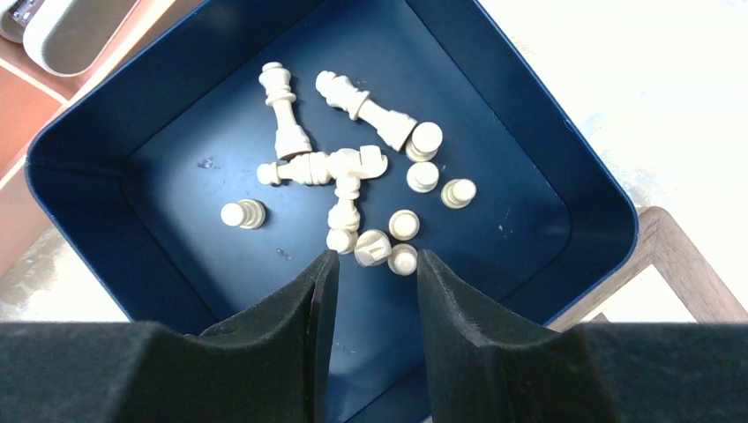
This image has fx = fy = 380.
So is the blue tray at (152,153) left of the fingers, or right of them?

left

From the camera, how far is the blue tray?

20 cm

